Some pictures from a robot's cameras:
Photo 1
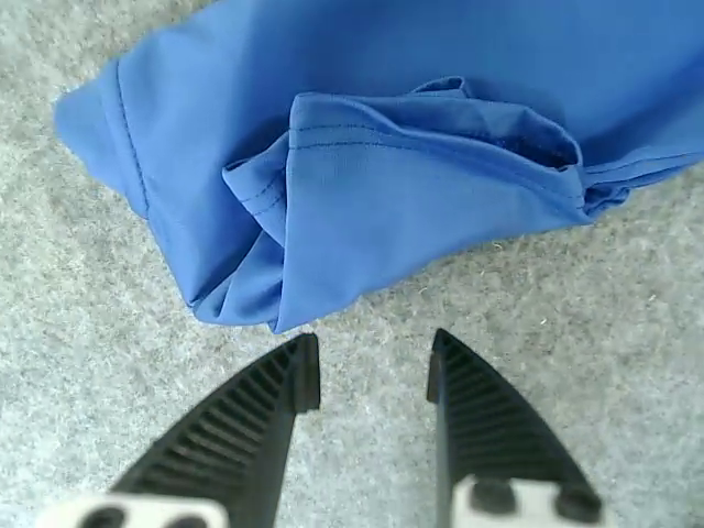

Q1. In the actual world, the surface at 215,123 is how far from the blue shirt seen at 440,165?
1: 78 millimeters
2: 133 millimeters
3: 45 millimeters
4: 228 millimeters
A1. 1

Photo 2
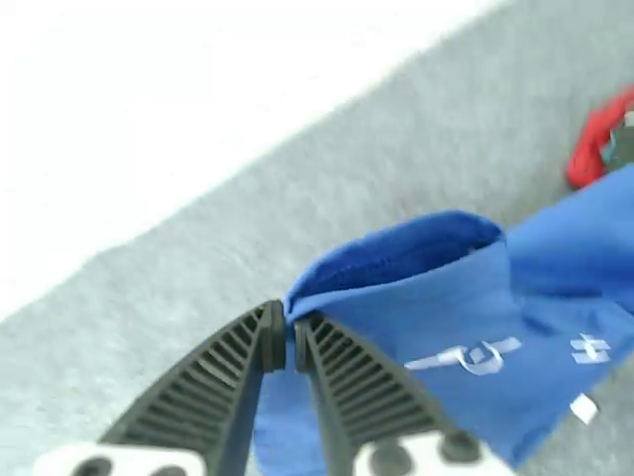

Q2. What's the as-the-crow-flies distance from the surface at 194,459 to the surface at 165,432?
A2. 13 millimeters

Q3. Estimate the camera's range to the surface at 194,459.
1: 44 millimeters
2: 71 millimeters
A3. 2

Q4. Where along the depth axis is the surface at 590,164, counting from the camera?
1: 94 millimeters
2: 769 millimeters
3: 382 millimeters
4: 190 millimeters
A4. 3

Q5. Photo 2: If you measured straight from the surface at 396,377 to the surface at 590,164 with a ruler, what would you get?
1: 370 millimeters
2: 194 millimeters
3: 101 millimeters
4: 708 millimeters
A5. 1

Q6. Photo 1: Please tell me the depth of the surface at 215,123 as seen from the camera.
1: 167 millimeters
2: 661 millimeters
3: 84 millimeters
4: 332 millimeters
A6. 1

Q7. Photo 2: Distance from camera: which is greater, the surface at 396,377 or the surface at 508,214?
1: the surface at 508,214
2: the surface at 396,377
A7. 1

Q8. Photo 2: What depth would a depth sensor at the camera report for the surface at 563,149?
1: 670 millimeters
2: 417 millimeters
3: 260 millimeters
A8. 2

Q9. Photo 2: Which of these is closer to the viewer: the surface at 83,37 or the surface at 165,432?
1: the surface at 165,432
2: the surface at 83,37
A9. 1

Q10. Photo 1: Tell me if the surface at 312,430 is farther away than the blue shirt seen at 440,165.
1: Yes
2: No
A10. 1

